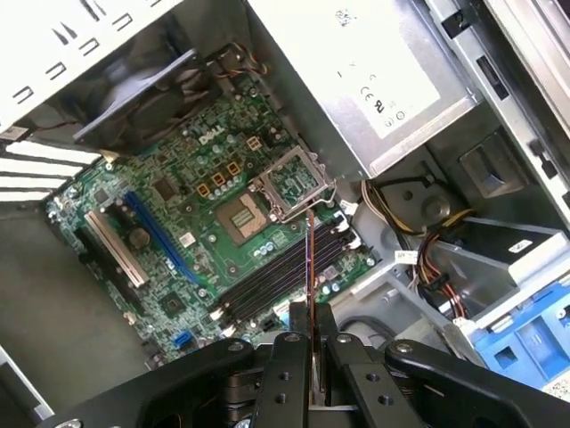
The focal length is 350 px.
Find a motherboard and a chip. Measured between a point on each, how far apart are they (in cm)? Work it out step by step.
Motherboard: pixel (187, 227), depth ~ 35.3 cm
Chip: pixel (240, 216), depth ~ 35.2 cm
Difference across the image ~ 5.5 cm
Depth difference = 35.3 - 35.2 = 0.1 cm
Straight-line distance = sqrt(difference across the image**2 + depth difference**2) = sqrt(5.5**2 + 0.1**2) = 5.5 cm
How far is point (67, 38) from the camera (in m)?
0.327
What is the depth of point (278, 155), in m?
0.348
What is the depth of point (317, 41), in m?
0.201
